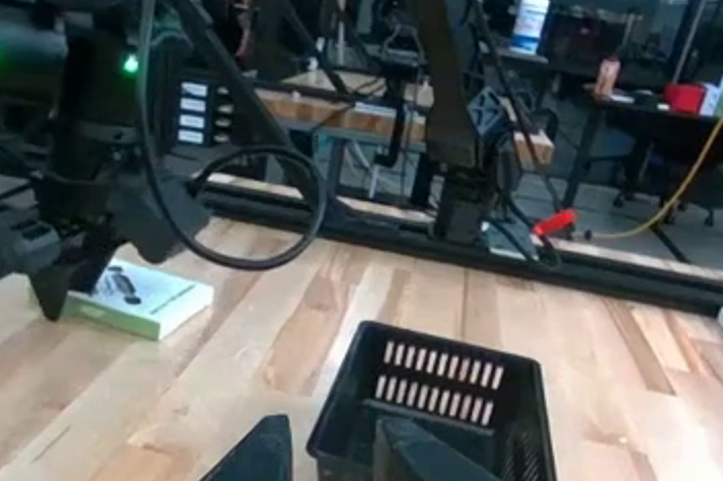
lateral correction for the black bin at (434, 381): right
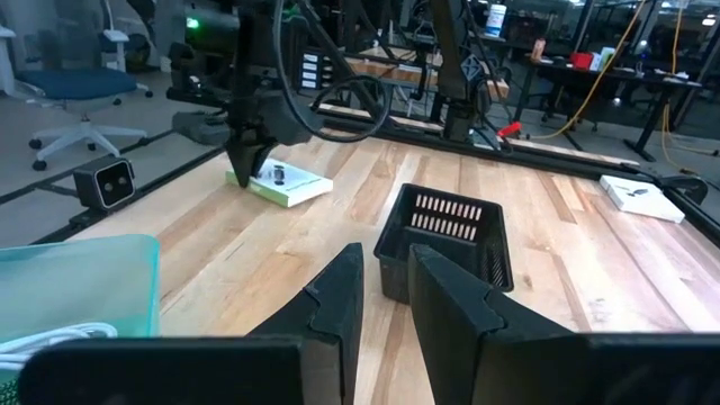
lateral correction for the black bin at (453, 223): right
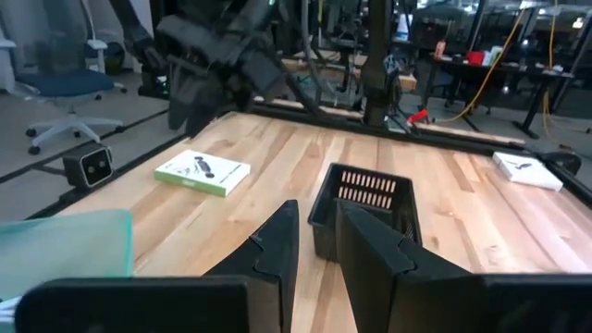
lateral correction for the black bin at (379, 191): right
